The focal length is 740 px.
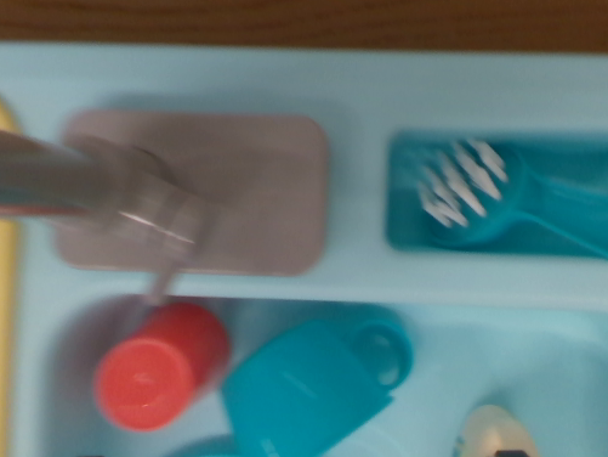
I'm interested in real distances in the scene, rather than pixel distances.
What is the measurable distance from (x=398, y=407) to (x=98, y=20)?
0.712 feet

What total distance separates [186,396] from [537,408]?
0.139 m

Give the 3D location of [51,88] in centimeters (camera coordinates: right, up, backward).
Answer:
(-8.1, 4.5, -24.0)

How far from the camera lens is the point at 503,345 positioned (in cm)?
29.4

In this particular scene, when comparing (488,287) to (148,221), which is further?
(488,287)

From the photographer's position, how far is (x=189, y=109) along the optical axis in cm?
23.4

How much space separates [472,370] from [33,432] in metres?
0.163

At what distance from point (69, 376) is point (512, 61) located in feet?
0.591

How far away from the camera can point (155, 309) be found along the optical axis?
296 millimetres

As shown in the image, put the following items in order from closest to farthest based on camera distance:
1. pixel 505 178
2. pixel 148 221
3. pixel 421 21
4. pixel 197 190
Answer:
pixel 148 221
pixel 197 190
pixel 505 178
pixel 421 21

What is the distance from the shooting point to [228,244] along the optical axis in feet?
0.727

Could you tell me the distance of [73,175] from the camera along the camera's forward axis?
0.162 m

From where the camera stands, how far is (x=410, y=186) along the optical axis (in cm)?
26.1

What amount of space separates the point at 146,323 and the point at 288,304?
0.186 ft

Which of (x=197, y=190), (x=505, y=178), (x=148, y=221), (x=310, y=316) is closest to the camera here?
(x=148, y=221)

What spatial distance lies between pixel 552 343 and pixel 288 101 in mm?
145

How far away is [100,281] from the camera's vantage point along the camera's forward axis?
23.9 centimetres

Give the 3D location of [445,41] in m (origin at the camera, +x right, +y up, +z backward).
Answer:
(0.063, 0.083, -0.330)

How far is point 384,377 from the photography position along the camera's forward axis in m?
0.287

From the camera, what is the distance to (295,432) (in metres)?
0.251

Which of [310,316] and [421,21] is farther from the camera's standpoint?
[421,21]

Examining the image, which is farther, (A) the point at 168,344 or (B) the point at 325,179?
(A) the point at 168,344

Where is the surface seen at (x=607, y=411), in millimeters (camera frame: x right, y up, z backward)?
(115, -69, -285)
